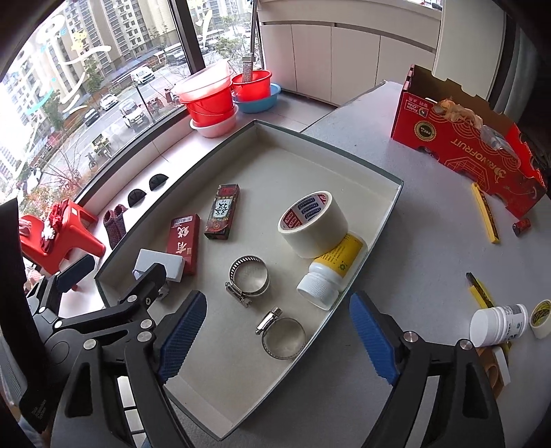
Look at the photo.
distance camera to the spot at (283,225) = 17.9 centimeters
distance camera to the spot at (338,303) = 14.4 centimeters
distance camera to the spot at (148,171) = 116.2 centimeters
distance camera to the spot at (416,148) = 25.6 centimeters
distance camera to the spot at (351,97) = 102.9 centimeters
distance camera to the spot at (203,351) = 16.1 centimeters
